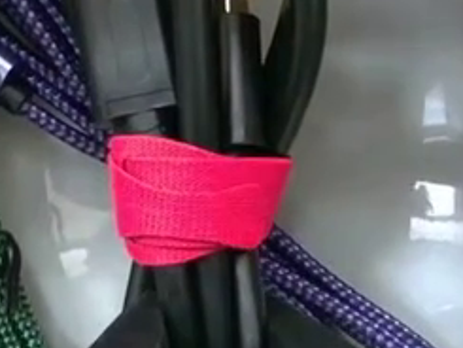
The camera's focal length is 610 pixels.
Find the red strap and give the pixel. (195, 156)
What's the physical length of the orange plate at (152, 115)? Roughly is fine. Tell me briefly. I'd need a view that shows the orange plate, and this one doesn't.
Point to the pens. I can't find the pens in this picture.
